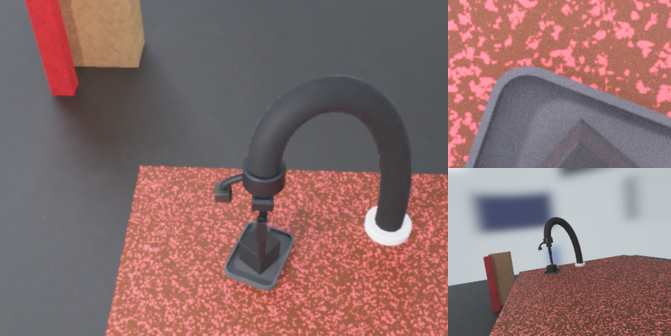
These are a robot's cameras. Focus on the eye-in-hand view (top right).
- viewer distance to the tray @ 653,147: 176mm
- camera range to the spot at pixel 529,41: 181mm
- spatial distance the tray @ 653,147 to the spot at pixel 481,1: 118mm
